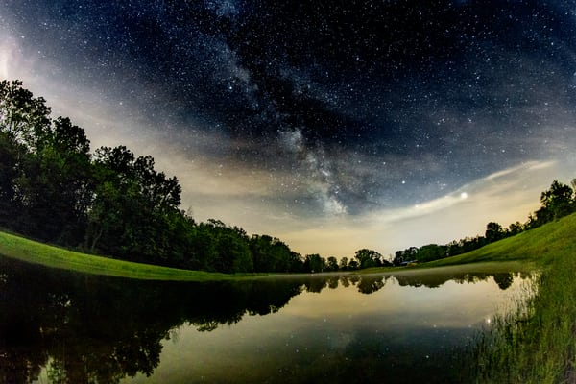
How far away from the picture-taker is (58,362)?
9828 mm

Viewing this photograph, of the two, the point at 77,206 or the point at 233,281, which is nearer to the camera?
the point at 233,281

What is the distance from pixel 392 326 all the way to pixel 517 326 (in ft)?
18.9

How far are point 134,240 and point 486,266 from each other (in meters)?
74.2

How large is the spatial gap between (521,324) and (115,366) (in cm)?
1350

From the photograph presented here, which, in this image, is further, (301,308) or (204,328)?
(301,308)

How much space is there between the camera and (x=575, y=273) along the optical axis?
1444 cm

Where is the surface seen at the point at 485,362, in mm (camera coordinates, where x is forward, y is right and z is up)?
(8961, 5155, -4453)

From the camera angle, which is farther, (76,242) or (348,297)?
(76,242)

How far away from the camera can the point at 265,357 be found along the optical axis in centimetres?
1187

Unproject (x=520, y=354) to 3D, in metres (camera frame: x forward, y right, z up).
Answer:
(8.12, 5.52, -3.86)

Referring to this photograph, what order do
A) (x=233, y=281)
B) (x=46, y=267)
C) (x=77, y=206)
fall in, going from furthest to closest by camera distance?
(x=77, y=206)
(x=233, y=281)
(x=46, y=267)

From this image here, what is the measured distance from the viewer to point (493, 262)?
6881cm

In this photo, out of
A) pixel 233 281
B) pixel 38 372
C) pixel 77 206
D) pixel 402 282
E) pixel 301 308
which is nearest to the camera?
pixel 38 372

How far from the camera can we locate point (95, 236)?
7488 centimetres

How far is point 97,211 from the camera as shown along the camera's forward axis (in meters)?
71.8

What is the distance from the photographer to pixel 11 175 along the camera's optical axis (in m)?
68.2

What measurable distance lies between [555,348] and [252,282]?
59.7 meters

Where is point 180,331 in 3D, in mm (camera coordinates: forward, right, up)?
(15852, -4948, -6457)

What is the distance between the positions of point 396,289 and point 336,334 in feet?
83.8

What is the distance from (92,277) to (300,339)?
2667cm

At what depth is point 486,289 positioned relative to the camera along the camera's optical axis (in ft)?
90.9

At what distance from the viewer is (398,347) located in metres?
12.5
